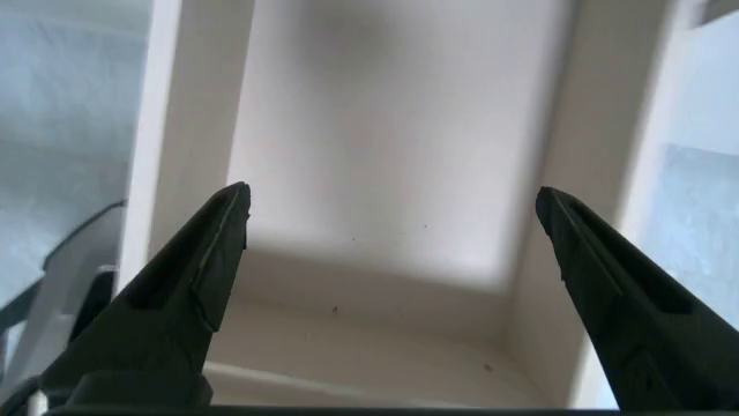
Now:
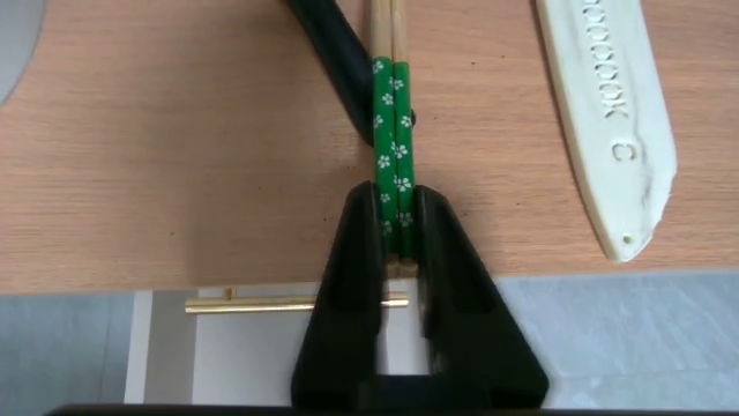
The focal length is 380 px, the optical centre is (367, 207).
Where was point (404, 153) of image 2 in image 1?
moved
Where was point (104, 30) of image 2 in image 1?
out of view
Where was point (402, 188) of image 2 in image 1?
moved
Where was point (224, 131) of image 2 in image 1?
out of view
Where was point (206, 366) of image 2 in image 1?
[243, 98]
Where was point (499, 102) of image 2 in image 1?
out of view
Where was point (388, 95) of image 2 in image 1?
out of view
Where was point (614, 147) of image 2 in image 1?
out of view
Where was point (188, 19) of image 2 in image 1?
out of view
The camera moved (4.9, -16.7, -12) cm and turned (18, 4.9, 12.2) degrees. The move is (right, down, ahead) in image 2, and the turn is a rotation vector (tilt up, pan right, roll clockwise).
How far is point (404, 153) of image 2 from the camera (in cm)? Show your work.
Match in image 1: it moved, so can't triangulate
Depth by eye: about 14.3 cm
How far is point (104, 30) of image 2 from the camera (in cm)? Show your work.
Match in image 1: out of view, so can't triangulate
Depth by eye: about 16.4 cm
